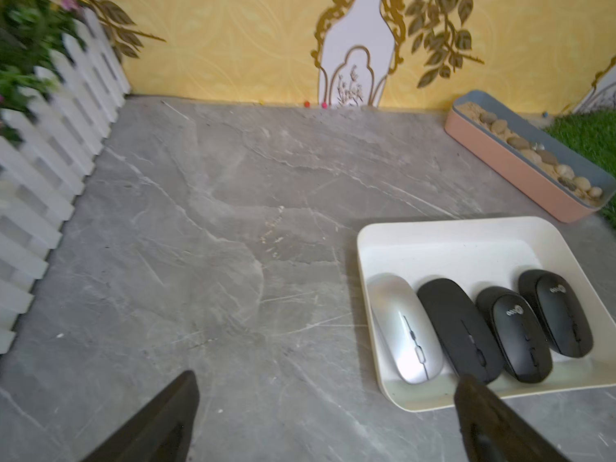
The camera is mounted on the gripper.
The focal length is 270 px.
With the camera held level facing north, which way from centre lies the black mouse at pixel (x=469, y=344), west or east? east
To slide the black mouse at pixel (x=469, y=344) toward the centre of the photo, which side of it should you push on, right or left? right
